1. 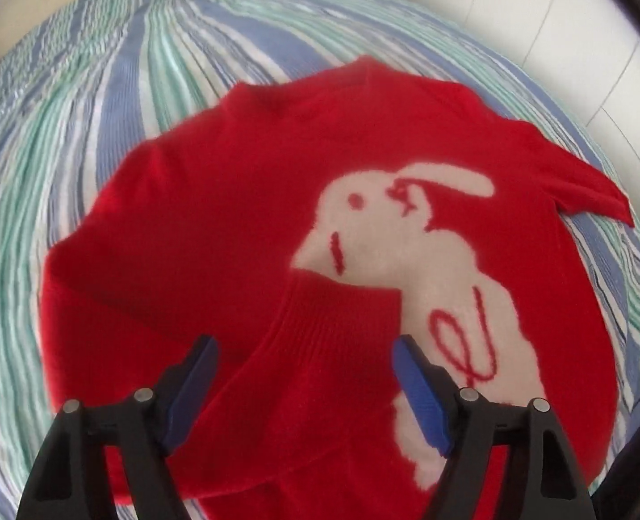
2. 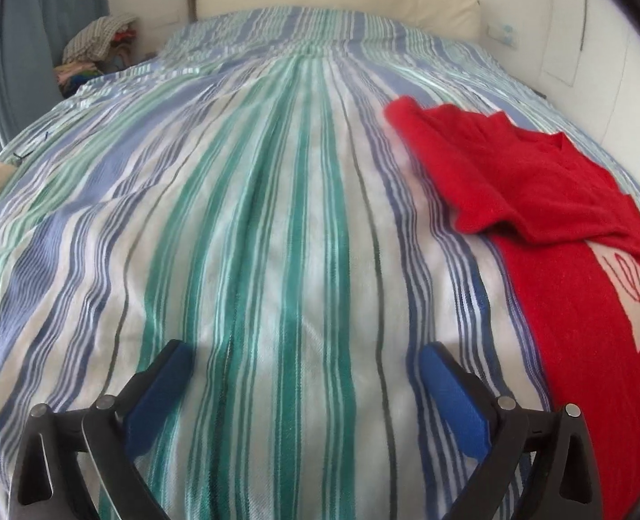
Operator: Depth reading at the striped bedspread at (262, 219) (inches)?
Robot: 5.0
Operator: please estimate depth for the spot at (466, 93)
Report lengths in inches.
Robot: 14.3
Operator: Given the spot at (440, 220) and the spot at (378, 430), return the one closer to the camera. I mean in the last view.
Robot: spot at (378, 430)
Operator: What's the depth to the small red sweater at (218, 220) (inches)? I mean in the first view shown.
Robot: 5.9
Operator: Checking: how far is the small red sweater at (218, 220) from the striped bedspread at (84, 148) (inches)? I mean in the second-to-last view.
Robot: 7.3
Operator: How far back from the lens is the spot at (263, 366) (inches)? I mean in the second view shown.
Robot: 3.3
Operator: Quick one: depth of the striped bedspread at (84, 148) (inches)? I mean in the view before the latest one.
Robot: 6.9
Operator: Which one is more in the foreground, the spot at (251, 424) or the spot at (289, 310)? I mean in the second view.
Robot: spot at (251, 424)
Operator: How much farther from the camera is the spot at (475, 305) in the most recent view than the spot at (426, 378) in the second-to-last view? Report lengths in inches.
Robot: 1.0
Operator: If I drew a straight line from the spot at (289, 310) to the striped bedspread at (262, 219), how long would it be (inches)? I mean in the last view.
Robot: 2.0
